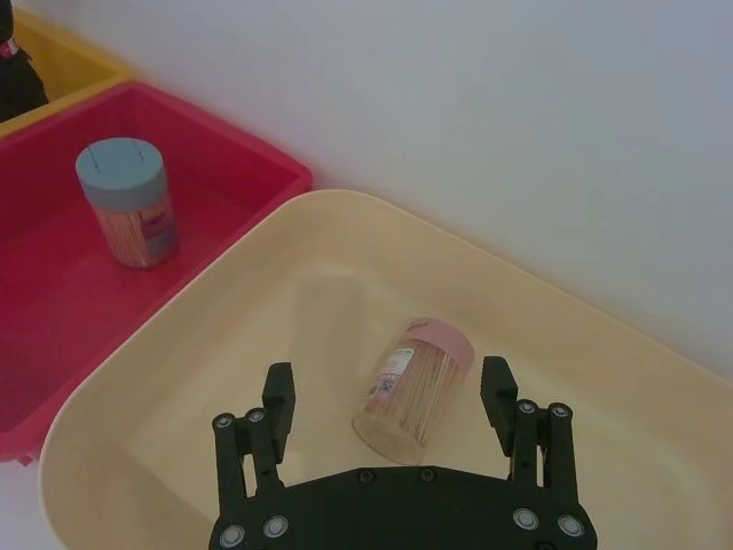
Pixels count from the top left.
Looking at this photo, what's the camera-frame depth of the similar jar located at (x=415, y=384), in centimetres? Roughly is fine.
Its depth is about 26 centimetres.
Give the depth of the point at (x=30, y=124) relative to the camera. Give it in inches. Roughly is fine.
It's 12 inches away.
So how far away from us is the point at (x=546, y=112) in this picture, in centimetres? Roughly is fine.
It's roughly 24 centimetres from the lens.
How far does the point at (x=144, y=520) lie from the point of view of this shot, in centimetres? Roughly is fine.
About 23 centimetres.
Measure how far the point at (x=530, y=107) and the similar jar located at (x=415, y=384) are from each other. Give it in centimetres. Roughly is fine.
Straight line: 17 centimetres.
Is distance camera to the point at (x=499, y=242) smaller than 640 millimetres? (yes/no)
yes
